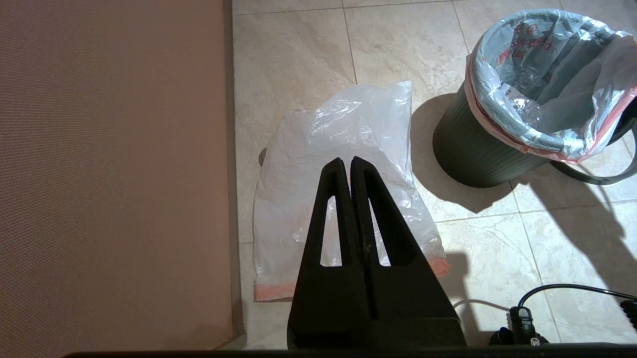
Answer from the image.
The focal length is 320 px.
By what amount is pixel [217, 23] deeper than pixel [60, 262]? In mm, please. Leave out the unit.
476
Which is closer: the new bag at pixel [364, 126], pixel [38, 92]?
pixel [38, 92]
